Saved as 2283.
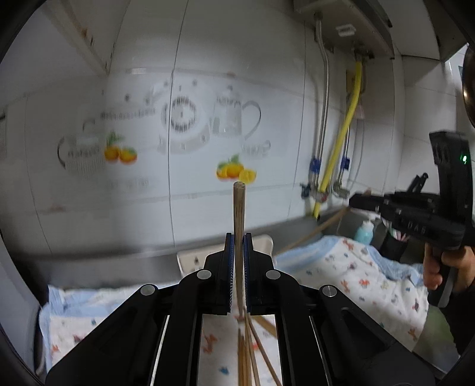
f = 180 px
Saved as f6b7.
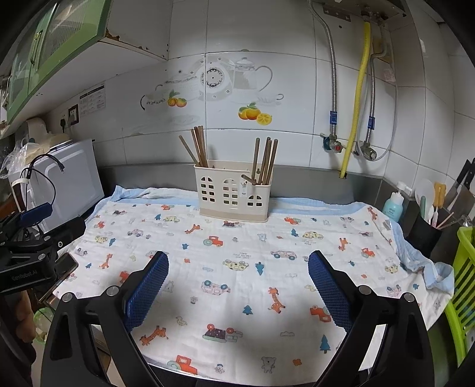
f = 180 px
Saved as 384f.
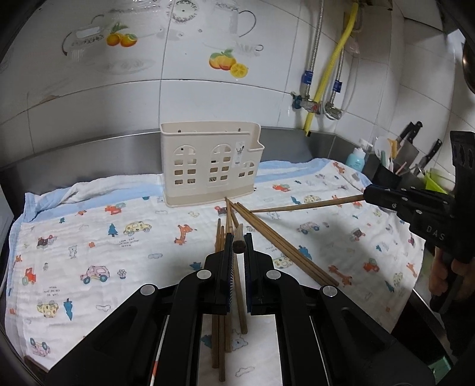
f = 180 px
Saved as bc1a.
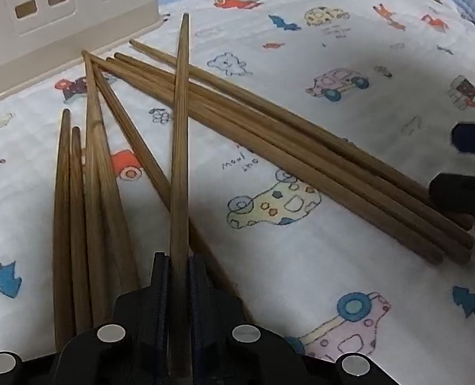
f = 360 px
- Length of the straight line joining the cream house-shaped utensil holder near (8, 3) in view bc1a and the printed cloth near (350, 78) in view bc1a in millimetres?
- Approx. 224 millimeters
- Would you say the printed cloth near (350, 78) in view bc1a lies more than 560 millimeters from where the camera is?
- No
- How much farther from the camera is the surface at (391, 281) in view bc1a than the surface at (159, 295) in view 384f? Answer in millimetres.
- 75 millimeters
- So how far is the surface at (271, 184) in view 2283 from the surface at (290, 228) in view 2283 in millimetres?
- Approx. 155 millimeters
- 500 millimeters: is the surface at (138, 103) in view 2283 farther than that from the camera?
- No
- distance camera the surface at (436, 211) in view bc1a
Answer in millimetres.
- Approx. 159 millimeters
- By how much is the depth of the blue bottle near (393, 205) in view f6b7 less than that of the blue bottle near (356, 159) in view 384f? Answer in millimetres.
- 134 millimeters
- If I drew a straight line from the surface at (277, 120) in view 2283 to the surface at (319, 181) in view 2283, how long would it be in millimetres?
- Approx. 263 millimeters
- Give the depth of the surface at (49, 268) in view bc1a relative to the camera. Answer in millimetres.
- Approx. 128 millimeters
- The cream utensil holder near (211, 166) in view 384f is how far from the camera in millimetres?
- Approx. 304 millimeters
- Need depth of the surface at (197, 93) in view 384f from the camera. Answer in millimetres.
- Approx. 352 millimeters
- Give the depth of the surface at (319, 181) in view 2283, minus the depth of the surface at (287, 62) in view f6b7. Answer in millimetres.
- 150 millimeters
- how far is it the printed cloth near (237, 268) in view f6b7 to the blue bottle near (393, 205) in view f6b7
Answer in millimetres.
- Approx. 485 millimeters
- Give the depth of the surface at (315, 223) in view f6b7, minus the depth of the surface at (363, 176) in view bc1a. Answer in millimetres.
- 309 millimeters
